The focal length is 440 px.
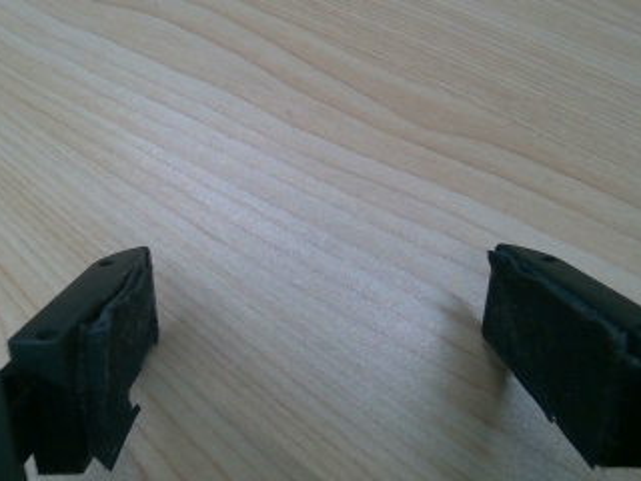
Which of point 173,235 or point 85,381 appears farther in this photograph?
point 173,235

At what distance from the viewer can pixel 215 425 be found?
0.101 metres

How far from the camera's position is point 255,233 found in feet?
0.412

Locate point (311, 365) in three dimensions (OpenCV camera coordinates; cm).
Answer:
(-0.2, 3.1, 11.0)

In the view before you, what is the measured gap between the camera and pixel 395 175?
0.137 meters

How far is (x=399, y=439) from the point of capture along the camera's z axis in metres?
0.104

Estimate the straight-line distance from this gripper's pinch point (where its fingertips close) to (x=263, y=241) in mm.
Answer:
21

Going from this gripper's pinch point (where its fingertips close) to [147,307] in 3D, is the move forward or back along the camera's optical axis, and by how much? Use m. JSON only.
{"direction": "back", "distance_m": 0.028}

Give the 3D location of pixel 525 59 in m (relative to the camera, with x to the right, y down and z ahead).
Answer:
(0.073, -0.065, 0.161)

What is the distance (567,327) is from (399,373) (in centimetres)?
4.8

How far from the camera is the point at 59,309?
0.062 metres

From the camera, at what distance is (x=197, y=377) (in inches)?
4.16

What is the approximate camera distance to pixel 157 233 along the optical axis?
0.405 feet

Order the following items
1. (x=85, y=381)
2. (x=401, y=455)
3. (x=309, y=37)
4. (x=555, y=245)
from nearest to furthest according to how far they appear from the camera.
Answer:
(x=85, y=381) < (x=401, y=455) < (x=555, y=245) < (x=309, y=37)

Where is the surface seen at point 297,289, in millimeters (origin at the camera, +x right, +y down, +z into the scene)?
(-7, 13, 119)

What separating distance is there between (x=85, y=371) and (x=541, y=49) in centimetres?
17.8

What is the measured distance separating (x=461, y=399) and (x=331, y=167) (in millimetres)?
75

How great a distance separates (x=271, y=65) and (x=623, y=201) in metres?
0.120

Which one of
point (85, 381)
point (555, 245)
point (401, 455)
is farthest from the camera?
point (555, 245)

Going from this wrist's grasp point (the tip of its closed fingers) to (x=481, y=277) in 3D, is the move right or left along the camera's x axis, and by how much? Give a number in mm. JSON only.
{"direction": "right", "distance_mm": 45}

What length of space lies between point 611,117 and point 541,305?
10.5 cm

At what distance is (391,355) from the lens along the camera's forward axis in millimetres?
113

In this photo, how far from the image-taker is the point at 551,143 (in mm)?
142

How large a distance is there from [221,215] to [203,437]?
0.199ft

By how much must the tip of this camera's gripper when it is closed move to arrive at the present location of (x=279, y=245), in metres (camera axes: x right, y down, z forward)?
(-0.011, -0.005, 0.012)

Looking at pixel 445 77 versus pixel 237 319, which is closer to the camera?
pixel 237 319

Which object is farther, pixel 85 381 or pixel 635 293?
pixel 635 293
